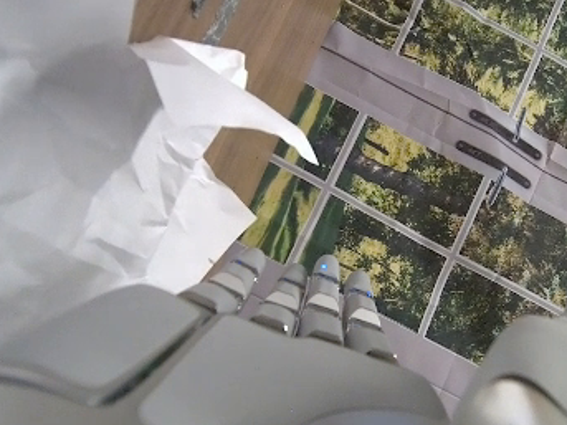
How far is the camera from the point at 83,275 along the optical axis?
238mm

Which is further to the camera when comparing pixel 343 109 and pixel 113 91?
pixel 343 109

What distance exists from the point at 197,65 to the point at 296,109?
40.1 centimetres

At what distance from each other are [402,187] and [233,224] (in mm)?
277

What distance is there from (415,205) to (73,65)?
0.42m

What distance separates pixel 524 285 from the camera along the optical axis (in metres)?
0.45

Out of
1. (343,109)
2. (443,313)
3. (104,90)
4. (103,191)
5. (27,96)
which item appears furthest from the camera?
(343,109)

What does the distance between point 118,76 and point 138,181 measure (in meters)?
0.07

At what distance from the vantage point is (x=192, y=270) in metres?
0.32

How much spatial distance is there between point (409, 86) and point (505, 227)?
9.34 inches

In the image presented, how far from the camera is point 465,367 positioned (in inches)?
17.89

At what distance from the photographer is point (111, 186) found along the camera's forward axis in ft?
0.76

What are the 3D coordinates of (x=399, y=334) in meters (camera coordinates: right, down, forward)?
(0.157, 0.154, 0.470)

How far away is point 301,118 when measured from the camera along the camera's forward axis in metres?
0.54

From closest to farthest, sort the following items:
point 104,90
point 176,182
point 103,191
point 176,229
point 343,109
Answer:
point 104,90 → point 103,191 → point 176,182 → point 176,229 → point 343,109

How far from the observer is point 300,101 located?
1.804 feet

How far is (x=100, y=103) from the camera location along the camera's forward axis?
0.637 ft

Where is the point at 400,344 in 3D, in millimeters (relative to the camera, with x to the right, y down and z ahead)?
(158, 166, 467)

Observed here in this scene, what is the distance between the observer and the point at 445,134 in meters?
0.51

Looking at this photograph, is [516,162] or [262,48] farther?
[516,162]

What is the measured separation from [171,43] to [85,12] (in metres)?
0.05

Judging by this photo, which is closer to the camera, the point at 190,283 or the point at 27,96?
the point at 27,96

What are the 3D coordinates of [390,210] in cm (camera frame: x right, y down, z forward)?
(15.3, -0.3, 50.4)
